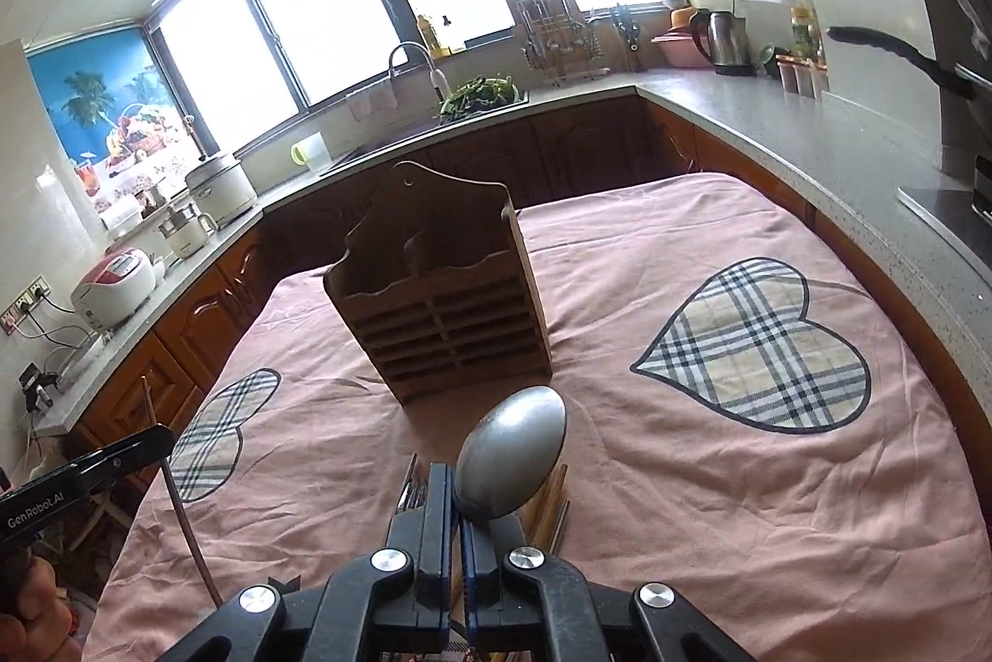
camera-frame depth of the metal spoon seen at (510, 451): 0.094 m
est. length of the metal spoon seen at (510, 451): 0.037 m
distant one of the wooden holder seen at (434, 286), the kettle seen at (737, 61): the kettle
